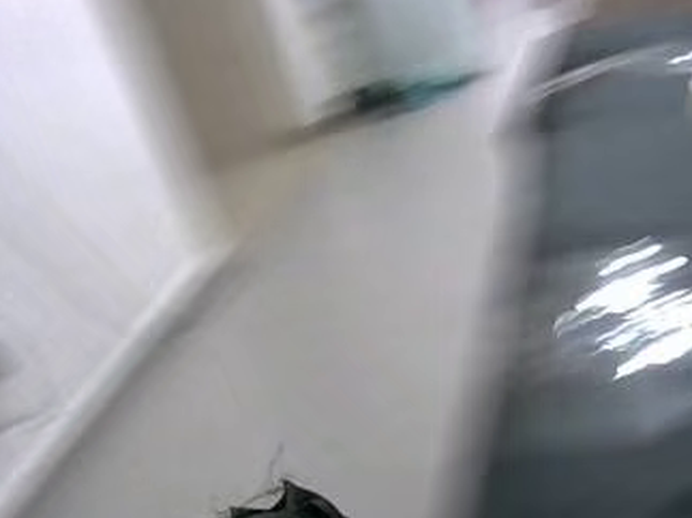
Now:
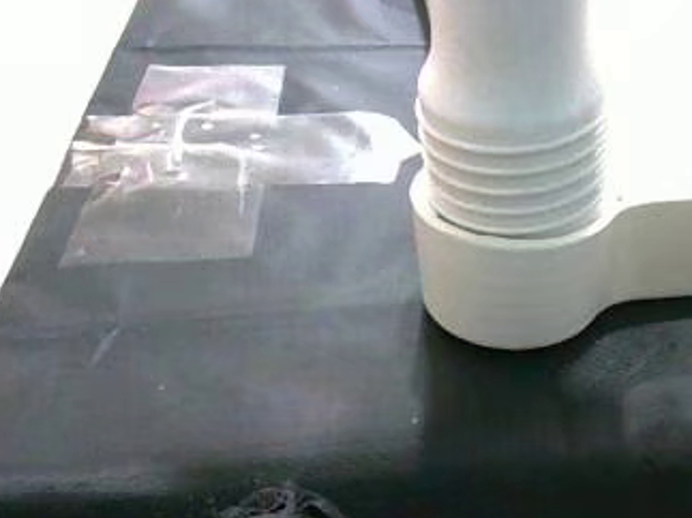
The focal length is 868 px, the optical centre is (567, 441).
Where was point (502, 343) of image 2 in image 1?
out of view
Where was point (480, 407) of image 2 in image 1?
out of view
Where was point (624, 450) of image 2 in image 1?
out of view
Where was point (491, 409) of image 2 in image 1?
out of view
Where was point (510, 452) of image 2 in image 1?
out of view
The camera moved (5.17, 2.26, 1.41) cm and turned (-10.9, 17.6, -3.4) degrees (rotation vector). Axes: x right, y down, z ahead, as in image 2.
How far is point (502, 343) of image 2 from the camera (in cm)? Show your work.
Match in image 1: out of view, so can't triangulate
Depth ≈ 25.3 cm
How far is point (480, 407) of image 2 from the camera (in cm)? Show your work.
Match in image 1: out of view, so can't triangulate
Depth ≈ 24.2 cm
